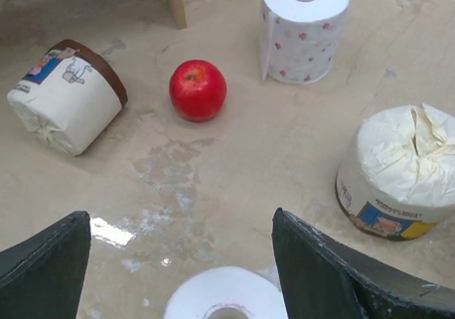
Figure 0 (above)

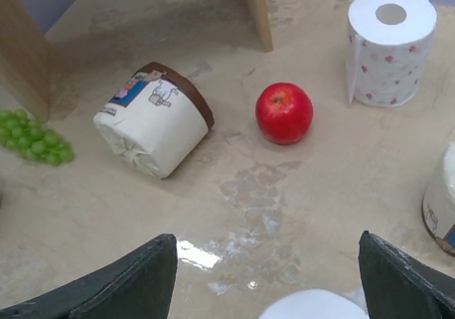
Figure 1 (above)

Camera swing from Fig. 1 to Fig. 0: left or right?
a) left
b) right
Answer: b
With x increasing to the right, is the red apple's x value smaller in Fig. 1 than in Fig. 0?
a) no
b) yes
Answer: a
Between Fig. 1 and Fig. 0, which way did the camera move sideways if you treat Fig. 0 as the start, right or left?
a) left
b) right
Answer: a
